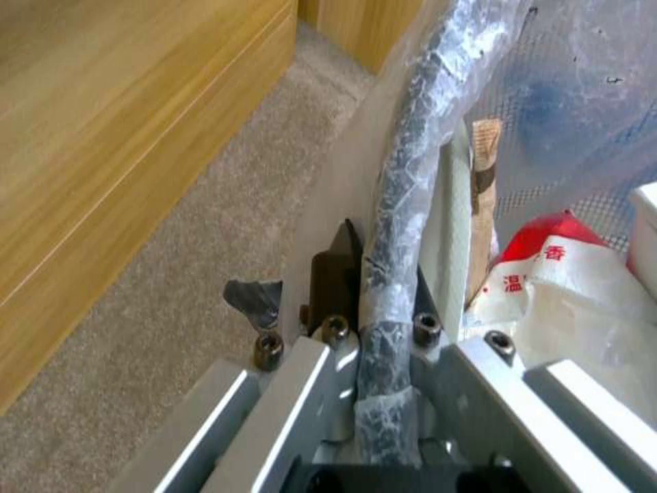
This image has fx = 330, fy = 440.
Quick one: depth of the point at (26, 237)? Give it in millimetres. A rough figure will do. Depth: 279 mm.
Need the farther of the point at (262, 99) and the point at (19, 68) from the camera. I think the point at (262, 99).
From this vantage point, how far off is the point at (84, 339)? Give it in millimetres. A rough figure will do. It's about 340 mm away.
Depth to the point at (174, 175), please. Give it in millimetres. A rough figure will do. Close to 388 mm.
